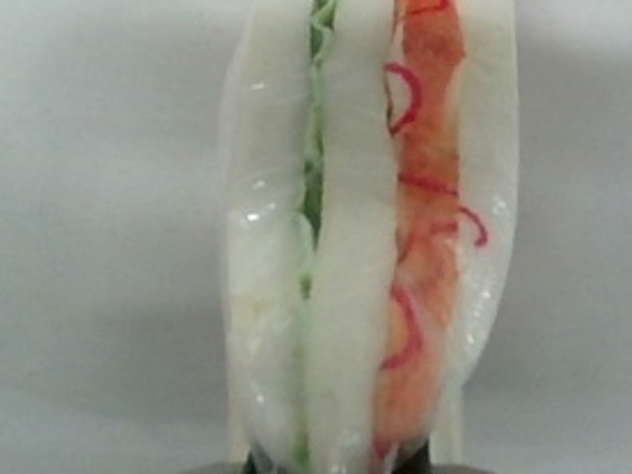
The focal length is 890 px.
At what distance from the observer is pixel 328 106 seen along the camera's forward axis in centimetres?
14.4

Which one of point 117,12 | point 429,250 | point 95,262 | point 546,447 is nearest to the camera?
point 429,250

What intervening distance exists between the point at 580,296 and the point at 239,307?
146 millimetres

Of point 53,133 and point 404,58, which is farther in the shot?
point 53,133

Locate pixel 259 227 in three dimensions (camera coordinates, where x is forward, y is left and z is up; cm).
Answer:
(13.9, 0.8, 0.2)

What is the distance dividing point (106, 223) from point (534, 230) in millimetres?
116

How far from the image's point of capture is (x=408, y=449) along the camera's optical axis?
0.435 feet

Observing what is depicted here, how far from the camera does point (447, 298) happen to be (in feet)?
0.442

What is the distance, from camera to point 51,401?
0.869 feet

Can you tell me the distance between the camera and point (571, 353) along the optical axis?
26.0cm

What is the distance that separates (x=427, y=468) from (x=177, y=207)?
5.19 inches

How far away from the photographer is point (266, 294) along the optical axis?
5.35 inches

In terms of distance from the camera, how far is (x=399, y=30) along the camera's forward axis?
150 mm

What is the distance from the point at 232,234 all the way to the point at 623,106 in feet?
0.449

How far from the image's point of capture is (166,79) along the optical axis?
23.0cm

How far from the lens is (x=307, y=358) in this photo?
132 millimetres

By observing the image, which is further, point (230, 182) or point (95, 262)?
point (95, 262)

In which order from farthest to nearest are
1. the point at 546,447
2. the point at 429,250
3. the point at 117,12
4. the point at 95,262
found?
1. the point at 546,447
2. the point at 95,262
3. the point at 117,12
4. the point at 429,250

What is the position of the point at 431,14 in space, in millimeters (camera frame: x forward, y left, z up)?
(151, -20, 39)

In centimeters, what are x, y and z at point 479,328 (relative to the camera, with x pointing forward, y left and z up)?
(13.6, -2.5, -1.4)

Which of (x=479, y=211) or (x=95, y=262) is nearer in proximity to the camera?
(x=479, y=211)

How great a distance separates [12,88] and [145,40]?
1.41 inches

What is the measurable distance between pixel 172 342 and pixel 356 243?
134 millimetres
